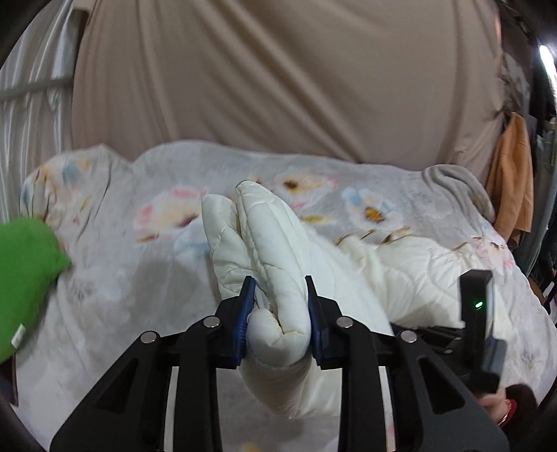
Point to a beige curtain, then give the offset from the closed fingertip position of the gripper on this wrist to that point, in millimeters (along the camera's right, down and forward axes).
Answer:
[279, 77], offset (4, -433, 341)

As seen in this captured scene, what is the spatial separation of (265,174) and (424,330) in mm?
525

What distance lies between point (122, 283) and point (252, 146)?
532 millimetres

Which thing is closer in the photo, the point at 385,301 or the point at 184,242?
the point at 385,301

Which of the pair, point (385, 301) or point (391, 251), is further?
point (391, 251)

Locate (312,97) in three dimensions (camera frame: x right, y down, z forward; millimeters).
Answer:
(97, -359, 515)

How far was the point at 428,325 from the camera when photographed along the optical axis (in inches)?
8.33

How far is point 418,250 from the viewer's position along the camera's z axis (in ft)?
1.028

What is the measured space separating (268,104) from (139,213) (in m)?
0.444

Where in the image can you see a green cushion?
[24,275]

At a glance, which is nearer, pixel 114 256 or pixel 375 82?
pixel 114 256

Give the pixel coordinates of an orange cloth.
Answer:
[512,181]

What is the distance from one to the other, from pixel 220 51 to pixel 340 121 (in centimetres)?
40.0

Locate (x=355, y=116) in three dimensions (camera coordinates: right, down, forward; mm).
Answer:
(234, -330, 555)

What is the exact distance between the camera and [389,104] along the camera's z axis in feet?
1.693

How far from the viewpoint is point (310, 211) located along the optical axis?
19.29 inches

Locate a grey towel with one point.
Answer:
(460, 184)

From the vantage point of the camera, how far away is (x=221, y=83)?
48.2 centimetres

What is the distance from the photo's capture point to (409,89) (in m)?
0.471

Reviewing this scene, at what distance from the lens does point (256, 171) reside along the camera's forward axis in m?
0.601

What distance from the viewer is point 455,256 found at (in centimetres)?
29.2
